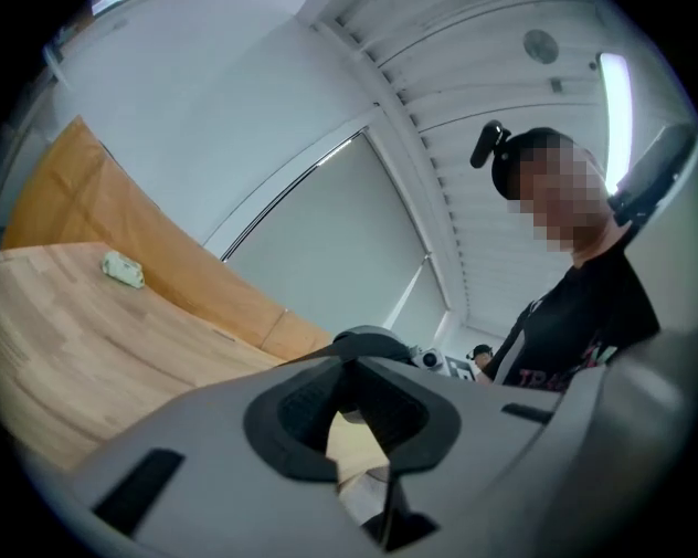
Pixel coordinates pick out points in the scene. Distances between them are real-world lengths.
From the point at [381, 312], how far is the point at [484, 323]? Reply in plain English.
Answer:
Roughly 303 cm.
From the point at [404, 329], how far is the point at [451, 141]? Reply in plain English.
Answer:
Roughly 228 cm.
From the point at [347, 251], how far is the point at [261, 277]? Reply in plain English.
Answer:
Roughly 68 cm.
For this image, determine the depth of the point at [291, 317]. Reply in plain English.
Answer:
Somewhere near 91 cm.
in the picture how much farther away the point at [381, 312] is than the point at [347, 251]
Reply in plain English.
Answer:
by 43 cm
